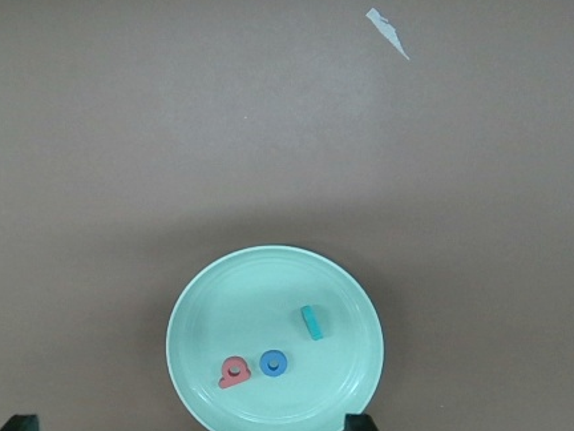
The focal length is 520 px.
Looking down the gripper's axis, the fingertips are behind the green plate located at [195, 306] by 31.8 centimeters.
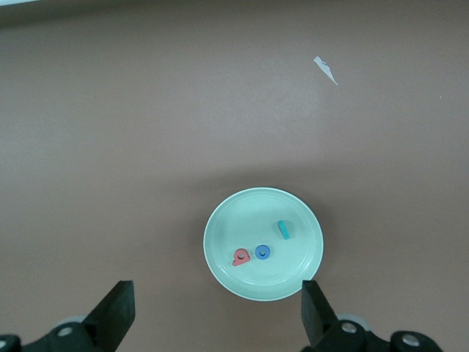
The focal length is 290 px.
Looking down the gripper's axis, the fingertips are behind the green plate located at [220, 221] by 31.8 centimeters.
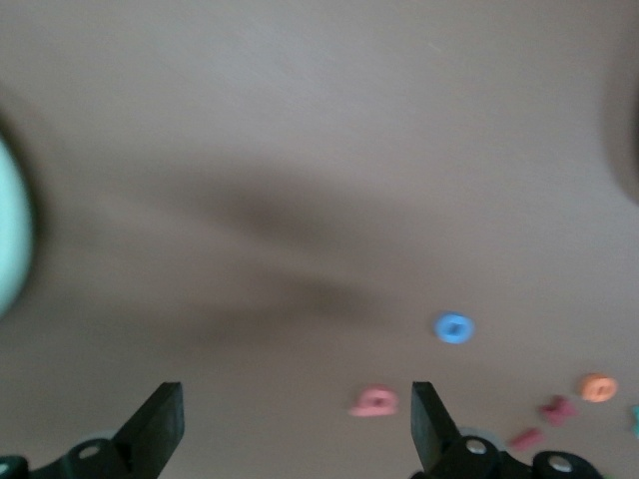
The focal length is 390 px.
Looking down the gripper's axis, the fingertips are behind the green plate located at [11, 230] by 8.2 centimeters.
